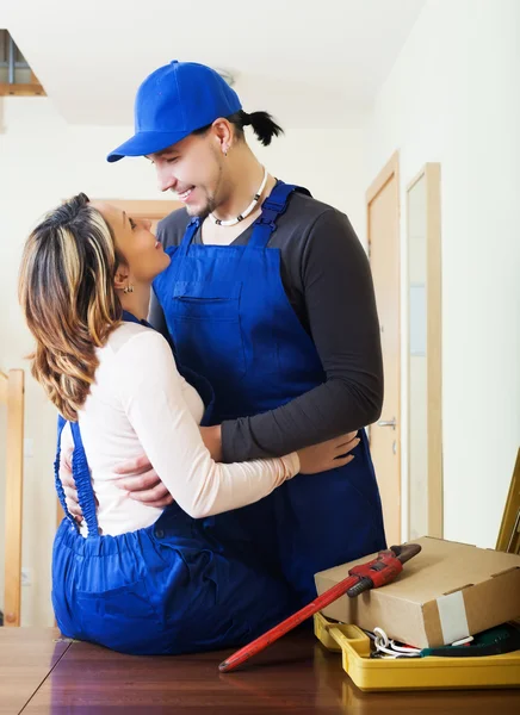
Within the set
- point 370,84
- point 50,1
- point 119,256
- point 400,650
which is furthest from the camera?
point 370,84

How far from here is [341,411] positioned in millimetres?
1496

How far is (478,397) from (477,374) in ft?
0.22

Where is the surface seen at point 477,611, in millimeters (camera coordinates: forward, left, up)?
(1268, -301, -352)

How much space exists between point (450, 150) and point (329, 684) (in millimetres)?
2030

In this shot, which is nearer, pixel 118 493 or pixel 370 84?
pixel 118 493

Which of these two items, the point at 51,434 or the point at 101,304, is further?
the point at 51,434

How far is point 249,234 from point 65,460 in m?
0.53

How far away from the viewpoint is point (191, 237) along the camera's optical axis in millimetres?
1777

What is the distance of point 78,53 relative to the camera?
3939 mm

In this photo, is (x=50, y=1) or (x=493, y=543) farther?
(x=50, y=1)

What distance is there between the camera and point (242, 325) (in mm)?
1601

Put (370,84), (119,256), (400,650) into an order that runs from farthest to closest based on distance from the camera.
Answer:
(370,84) → (119,256) → (400,650)

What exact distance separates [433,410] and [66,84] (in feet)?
8.18

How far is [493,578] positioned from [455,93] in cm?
192

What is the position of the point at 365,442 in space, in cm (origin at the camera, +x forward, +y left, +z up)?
(173, -20, -16)

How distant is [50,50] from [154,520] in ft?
10.0

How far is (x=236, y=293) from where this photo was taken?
5.26 ft

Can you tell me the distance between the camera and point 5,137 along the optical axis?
5031mm

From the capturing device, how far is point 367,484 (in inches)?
66.4

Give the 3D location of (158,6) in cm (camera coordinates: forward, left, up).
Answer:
(338, 38, 130)

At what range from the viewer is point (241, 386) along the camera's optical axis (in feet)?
5.31

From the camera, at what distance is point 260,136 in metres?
1.81
